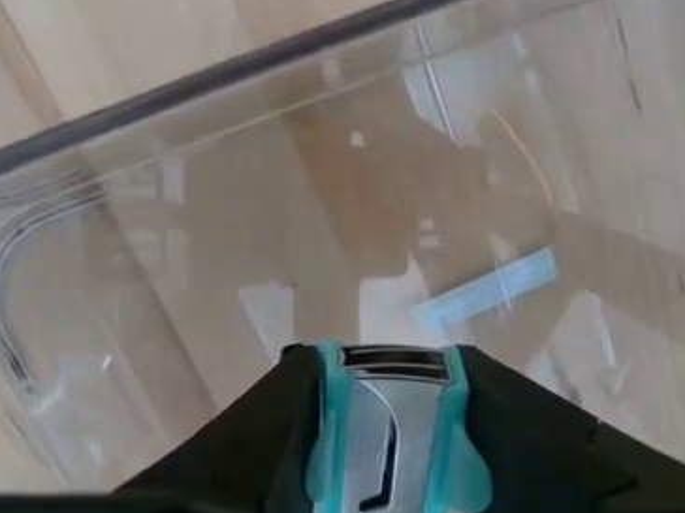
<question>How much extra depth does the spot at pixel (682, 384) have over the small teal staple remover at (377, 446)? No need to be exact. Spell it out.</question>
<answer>nine centimetres</answer>
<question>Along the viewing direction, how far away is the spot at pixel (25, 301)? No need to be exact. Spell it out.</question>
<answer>fifteen centimetres</answer>
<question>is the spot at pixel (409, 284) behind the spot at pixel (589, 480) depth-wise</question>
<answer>yes</answer>
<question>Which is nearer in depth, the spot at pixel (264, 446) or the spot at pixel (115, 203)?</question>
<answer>the spot at pixel (264, 446)</answer>
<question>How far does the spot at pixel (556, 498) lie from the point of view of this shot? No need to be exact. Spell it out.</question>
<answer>seven centimetres</answer>
